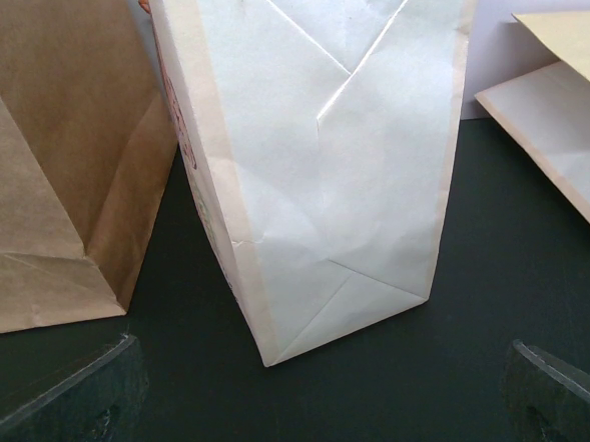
end-effector offset to the plain tan bag at (87, 138) = 0.152 metres left, 0.017 metres up and 0.175 metres forward.
remaining end effector advance to the white bag at (317, 97) = 0.076 metres.
horizontal and vertical TCP correction for the white bag at (317, 97) = 0.003 metres left and 0.053 metres up.
